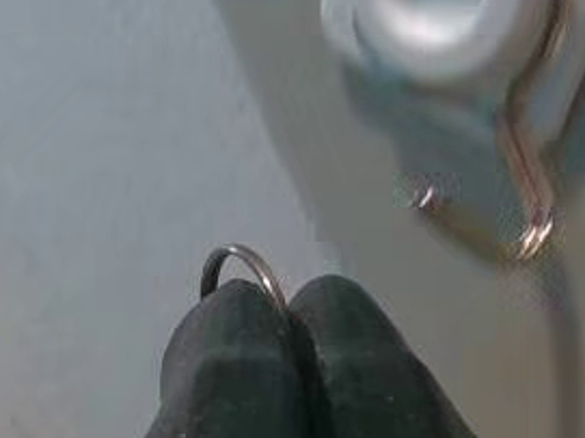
Compute the depth of point (478, 156) in camera coordinates.
[A] 172 mm
[B] 384 mm
[C] 115 mm
[D] 257 mm
Answer: C
Check the photo: how much farther is point (236, 193) than point (314, 128)?
[A] 47 mm
[B] 23 mm
Answer: B
Range to point (337, 283)?
[A] 38 mm
[B] 95 mm
[C] 24 mm
[D] 60 mm
Answer: B
I need to know if point (266, 167) is closer than 76 mm to the camera.
[A] No
[B] Yes
Answer: A
Order point (348, 96) and point (193, 436) by distance to the camera: which is closest?
[A] point (348, 96)
[B] point (193, 436)
Answer: B
